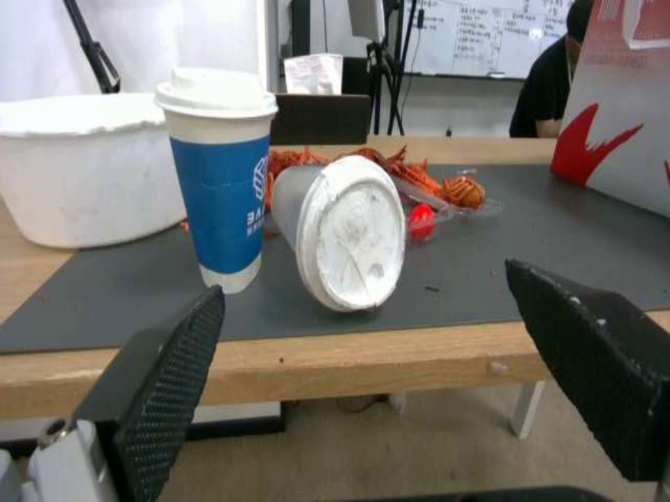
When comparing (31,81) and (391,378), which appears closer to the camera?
(391,378)

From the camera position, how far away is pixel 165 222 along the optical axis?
0.355m

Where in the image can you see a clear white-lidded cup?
(342,231)

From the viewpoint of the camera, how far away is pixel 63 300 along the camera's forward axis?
263 mm

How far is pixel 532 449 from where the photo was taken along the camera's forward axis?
3.672ft

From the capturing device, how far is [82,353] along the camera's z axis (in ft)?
0.738

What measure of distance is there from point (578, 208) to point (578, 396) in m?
0.461

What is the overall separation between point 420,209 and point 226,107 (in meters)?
0.208

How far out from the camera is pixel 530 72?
6.319 ft

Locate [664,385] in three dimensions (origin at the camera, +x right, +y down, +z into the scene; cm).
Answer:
(6.1, 1.8, 6.2)

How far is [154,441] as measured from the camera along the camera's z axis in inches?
3.03

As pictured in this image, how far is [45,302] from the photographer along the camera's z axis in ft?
0.860

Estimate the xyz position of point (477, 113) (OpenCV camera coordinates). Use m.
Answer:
(1.263, -0.927, 2.949)

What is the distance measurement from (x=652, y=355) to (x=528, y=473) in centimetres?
123.8

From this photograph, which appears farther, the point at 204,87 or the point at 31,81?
the point at 31,81

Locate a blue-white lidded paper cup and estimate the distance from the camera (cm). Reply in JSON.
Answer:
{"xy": [219, 181], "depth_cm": 23.5}

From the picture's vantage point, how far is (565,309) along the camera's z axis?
0.086 m

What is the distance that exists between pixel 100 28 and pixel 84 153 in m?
0.565

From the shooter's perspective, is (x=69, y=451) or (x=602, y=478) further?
(x=602, y=478)
